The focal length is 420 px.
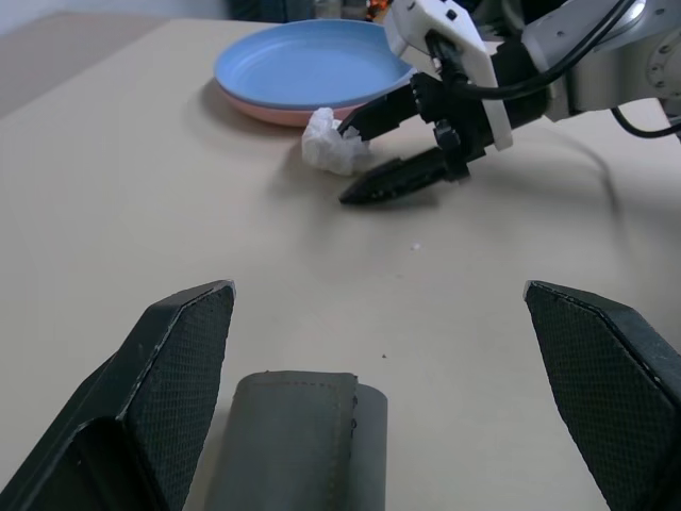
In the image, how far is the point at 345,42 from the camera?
1.585 feet

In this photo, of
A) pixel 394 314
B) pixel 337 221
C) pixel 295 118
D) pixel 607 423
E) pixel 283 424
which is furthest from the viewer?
pixel 295 118

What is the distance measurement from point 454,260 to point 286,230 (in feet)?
0.352

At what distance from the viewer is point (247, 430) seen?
15.2 cm

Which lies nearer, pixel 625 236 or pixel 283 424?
pixel 283 424

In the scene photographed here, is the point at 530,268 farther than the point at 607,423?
Yes

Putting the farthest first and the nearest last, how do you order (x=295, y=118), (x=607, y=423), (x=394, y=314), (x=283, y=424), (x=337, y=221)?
1. (x=295, y=118)
2. (x=337, y=221)
3. (x=394, y=314)
4. (x=283, y=424)
5. (x=607, y=423)

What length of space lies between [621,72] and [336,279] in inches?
8.16

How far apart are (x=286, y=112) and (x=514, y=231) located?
206 millimetres

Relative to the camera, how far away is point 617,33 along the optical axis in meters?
0.235

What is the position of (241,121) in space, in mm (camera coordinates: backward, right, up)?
(-378, -92, 124)

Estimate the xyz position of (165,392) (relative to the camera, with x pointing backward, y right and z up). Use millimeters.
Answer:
(-66, -28, -21)

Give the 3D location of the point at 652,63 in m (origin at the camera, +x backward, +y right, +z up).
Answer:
(-0.237, 0.178, 0.112)

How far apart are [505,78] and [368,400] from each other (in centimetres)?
21.5

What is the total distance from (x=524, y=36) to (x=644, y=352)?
0.258 meters

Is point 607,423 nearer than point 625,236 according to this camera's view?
Yes

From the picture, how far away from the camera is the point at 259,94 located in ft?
1.326

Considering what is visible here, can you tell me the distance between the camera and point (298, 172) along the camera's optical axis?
0.317 m

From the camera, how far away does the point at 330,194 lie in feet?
0.980

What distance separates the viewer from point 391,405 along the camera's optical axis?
0.615ft

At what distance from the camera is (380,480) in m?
0.148

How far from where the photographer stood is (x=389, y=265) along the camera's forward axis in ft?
0.817

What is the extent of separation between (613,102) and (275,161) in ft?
0.767
